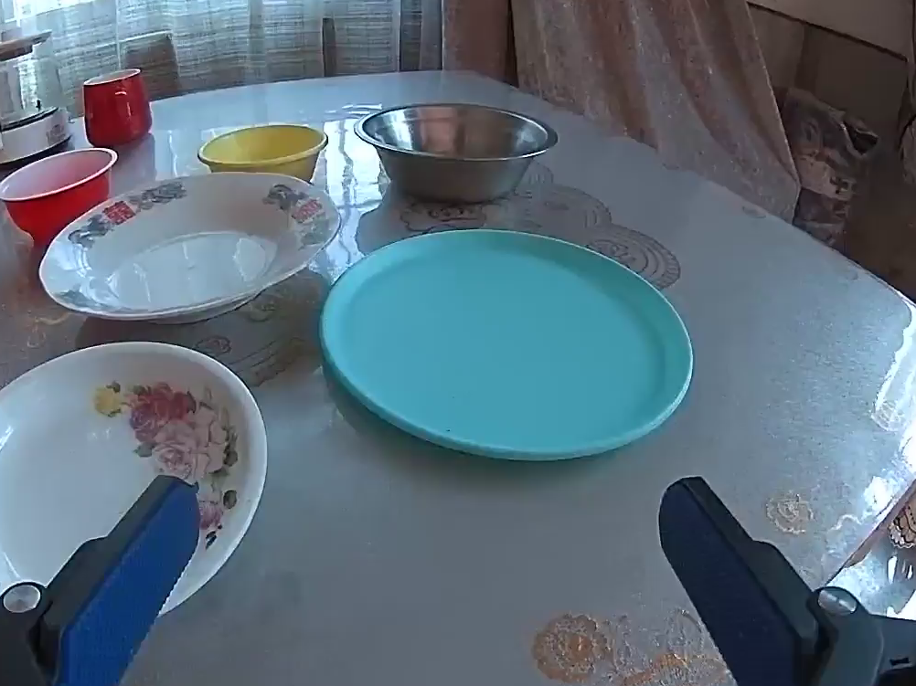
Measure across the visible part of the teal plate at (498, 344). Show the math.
Real size: about 20.1 cm
Edges: (323, 312), (690, 377)
Size in pixels = sqrt((690 - 323)^2 + (377 - 312)^2) = 373 px
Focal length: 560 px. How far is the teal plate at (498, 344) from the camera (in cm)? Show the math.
Depth = focal length * real size / size in pixels = 560 * 20.1 / 373 = 30.2 cm
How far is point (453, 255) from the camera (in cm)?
37.9
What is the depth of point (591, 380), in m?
0.282
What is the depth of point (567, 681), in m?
0.155
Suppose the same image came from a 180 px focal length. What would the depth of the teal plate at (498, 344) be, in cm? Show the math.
Depth = focal length * real size / size in pixels = 180 * 20.1 / 373 = 9.7 cm
